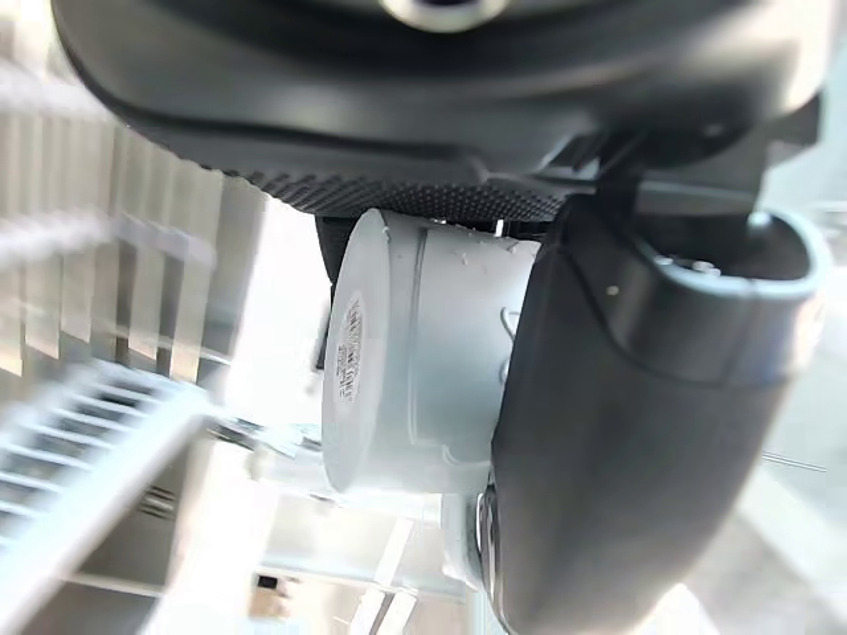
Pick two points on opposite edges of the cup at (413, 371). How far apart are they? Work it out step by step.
True size ≈ 5.1 cm
Edges: (387, 490), (446, 226)
Size in pixels = √((446 - 387)² + (490 - 226)²) = 271 px
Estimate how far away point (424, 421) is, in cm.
6.9
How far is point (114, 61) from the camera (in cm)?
4.1
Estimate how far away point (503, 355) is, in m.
0.07
